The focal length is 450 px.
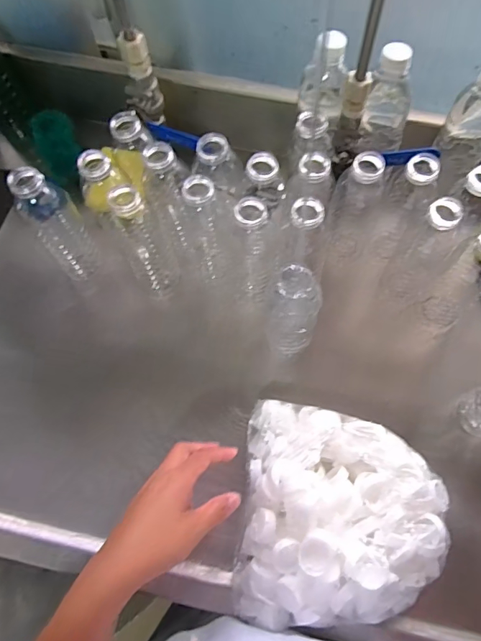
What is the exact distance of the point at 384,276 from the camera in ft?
1.932

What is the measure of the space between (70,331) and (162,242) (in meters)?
0.172

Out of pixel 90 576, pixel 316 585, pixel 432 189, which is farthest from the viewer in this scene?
pixel 432 189

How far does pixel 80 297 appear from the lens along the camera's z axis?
625 mm

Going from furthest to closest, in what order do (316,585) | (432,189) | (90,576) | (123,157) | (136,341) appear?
(136,341) → (123,157) → (432,189) → (316,585) → (90,576)

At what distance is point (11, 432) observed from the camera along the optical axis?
58.3 centimetres

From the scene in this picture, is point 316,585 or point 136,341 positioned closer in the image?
point 316,585

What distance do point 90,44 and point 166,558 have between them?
74.5 centimetres

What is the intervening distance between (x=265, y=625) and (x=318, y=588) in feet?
0.235

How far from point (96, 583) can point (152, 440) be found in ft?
0.750

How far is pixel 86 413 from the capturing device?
57.3 centimetres

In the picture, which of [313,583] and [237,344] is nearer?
[313,583]

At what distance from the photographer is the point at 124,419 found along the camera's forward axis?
0.571 meters

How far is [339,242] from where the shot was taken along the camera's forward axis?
0.625 metres

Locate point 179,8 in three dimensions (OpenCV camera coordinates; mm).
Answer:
(-85, -445, 654)

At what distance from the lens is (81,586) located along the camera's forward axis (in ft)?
1.123

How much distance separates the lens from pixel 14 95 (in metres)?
0.690

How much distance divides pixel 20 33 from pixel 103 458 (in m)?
0.612

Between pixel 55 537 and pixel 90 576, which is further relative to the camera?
pixel 55 537

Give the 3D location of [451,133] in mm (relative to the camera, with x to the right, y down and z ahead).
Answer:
(252, -222, 518)

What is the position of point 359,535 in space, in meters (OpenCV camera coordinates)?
(0.117, 0.210, 0.425)

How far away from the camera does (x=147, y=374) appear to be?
0.596 m

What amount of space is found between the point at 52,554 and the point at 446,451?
1.487ft
